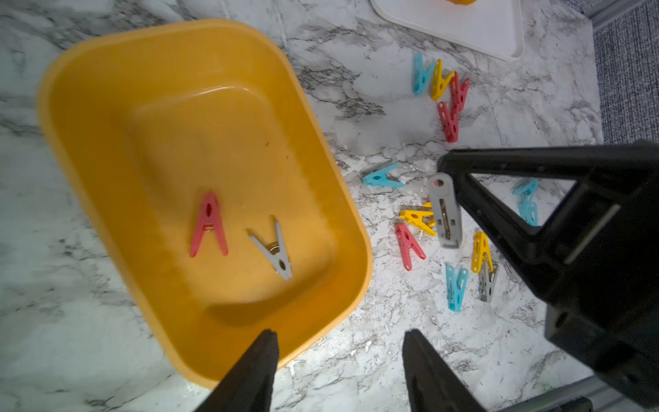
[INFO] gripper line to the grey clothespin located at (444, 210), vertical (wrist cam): up: 25 millimeters
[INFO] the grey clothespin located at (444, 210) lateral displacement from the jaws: right: 65 millimeters
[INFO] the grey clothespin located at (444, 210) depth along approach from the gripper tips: 60 millimeters
